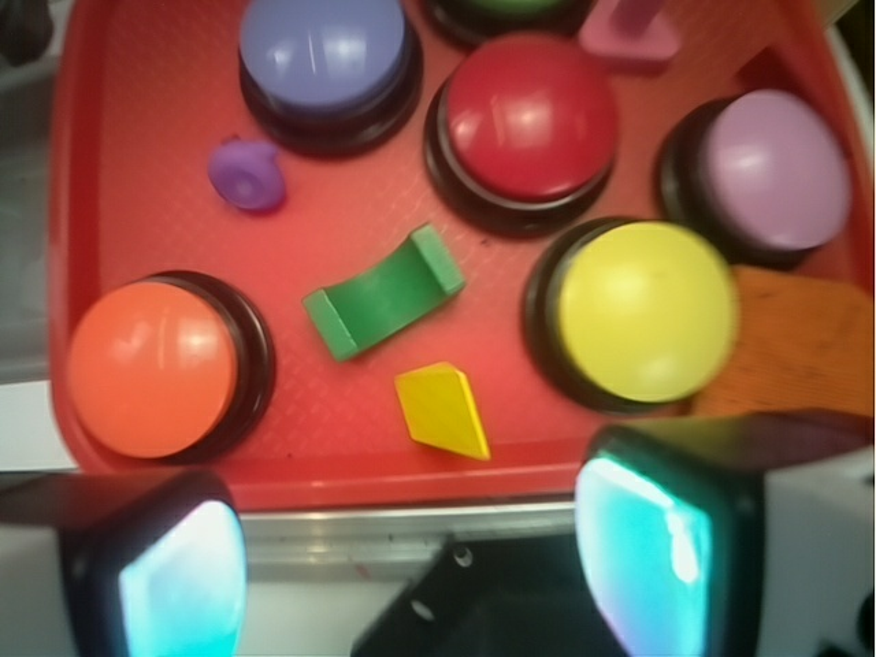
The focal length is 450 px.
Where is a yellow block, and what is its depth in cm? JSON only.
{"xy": [435, 397], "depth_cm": 16.8}
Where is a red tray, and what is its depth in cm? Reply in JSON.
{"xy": [147, 101], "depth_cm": 21.5}
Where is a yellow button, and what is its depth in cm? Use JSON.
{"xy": [646, 301], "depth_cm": 17.0}
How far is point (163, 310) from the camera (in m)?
0.17
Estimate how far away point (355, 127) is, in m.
0.20
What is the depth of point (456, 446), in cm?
16.3
